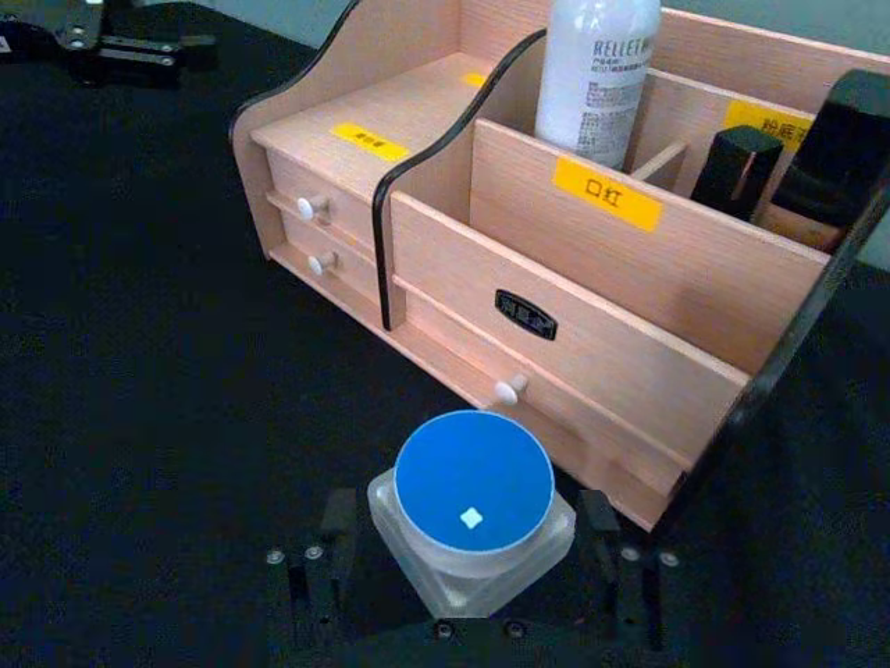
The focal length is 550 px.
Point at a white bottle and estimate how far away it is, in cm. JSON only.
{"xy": [598, 63], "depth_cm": 21.7}
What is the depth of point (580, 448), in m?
0.245
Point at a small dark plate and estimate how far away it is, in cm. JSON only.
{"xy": [527, 315], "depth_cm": 21.7}
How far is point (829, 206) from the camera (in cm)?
19.3
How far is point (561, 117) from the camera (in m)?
0.239
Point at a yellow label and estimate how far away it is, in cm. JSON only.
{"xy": [608, 192], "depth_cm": 22.8}
